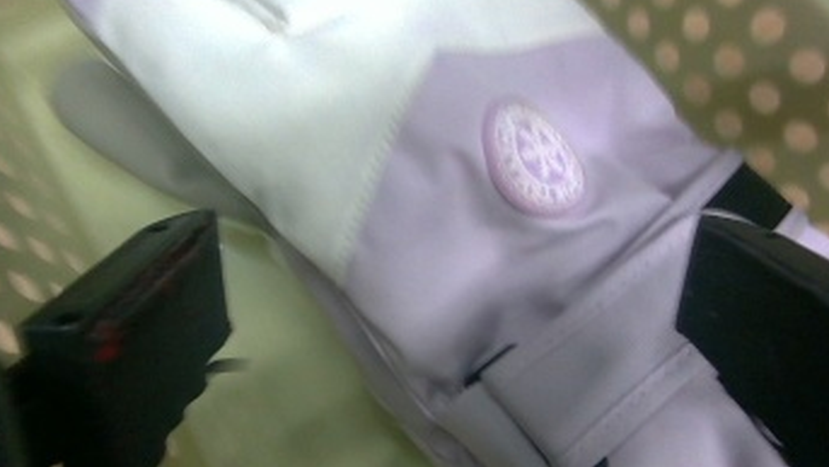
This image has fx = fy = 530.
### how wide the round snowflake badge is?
About 27 millimetres

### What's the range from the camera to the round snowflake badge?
About 117 millimetres

